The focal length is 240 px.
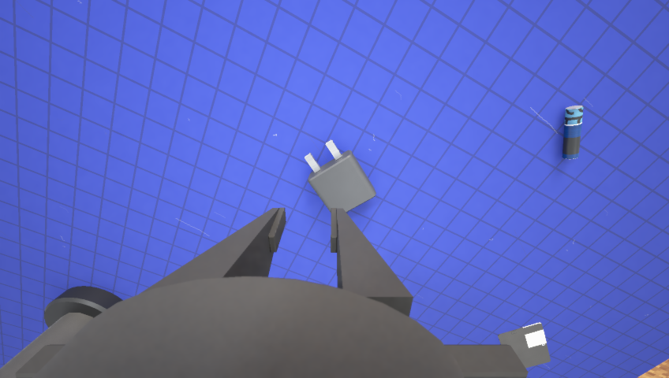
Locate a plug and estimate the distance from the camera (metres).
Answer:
[340, 180], 0.206 metres

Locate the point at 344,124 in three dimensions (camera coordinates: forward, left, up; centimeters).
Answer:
(20.8, -0.9, 5.6)

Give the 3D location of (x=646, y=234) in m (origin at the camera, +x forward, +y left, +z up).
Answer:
(0.249, -0.324, -0.047)

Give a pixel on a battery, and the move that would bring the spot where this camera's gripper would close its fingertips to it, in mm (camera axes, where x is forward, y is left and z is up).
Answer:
(572,131), offset (93, -210, 59)

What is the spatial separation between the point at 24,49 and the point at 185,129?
12.8 centimetres

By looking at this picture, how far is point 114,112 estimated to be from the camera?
0.205 metres

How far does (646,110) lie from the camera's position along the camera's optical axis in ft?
0.659

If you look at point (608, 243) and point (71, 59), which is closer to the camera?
point (71, 59)

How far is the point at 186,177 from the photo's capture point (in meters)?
0.229

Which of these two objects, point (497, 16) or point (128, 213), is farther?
point (128, 213)

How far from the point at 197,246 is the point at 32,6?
8.90 inches

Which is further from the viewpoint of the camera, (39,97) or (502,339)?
(502,339)

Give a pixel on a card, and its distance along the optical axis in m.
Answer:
(528, 344), 0.317 m

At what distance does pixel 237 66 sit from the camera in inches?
7.51

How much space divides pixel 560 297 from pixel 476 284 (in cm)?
10.6

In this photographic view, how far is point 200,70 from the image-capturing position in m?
0.192

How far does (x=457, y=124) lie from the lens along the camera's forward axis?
0.679ft

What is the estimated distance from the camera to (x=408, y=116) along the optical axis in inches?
8.05

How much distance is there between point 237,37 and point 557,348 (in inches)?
20.31

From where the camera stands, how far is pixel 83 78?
19.5cm
